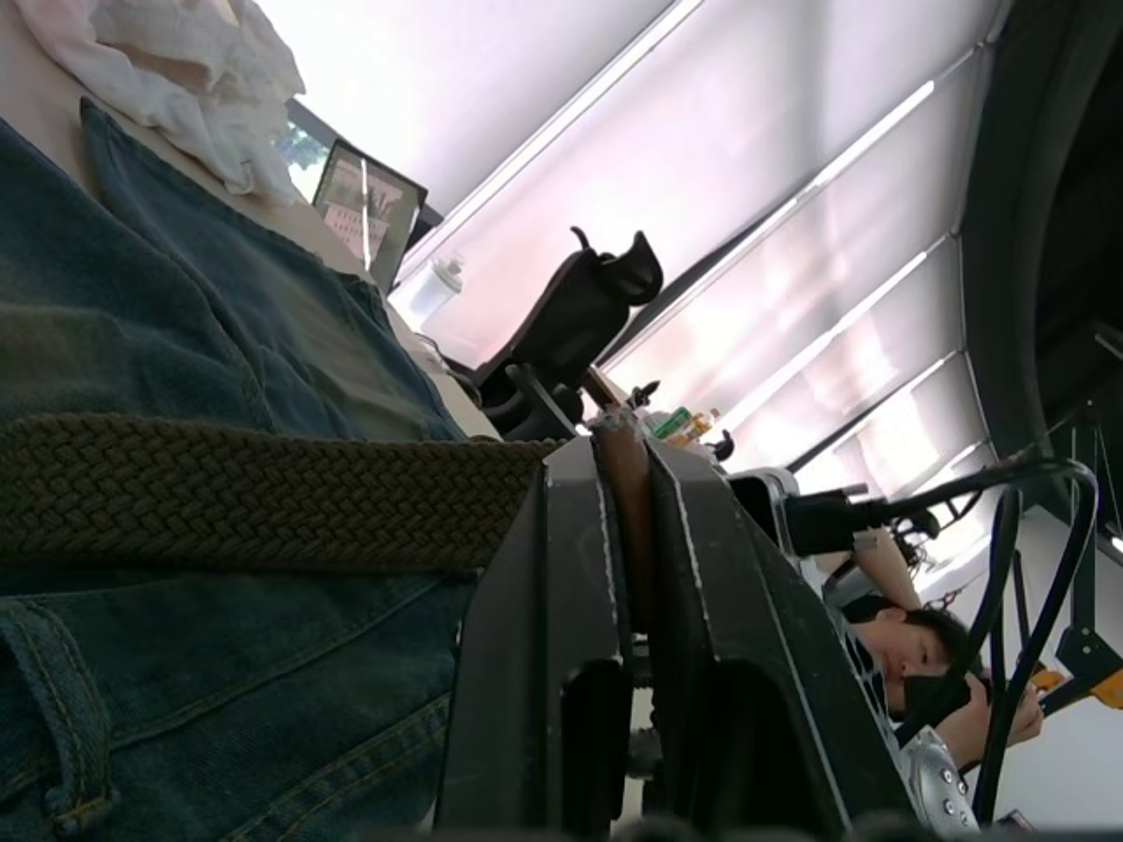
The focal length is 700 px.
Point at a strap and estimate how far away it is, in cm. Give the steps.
Position in the image: (228, 490)
Endpoints: (274, 570), (279, 437)
Apparent size = sqrt((279 - 274)^2 + (570 - 437)^2) = 133 px
Actual size: about 3.9 cm
Depth = focal length * actual size / apparent size = 700 * 3.9 / 133 = 20.5 cm
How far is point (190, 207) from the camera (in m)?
0.430
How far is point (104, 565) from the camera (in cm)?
18.3
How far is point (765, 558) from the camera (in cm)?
7.1
